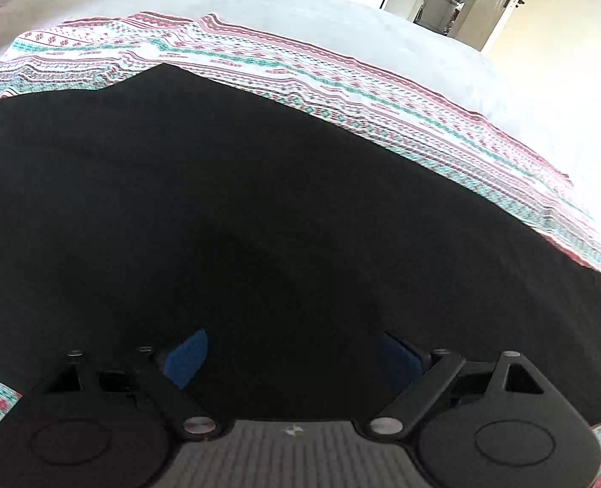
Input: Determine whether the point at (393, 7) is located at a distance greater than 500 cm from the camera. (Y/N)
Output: N
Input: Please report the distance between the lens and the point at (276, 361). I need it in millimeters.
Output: 182 mm
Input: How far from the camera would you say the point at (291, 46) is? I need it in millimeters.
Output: 490 mm
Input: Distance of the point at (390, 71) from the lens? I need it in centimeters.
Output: 55.6 cm
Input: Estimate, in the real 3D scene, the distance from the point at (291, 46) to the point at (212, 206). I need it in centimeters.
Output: 42.1 cm
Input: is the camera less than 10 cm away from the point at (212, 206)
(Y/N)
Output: N
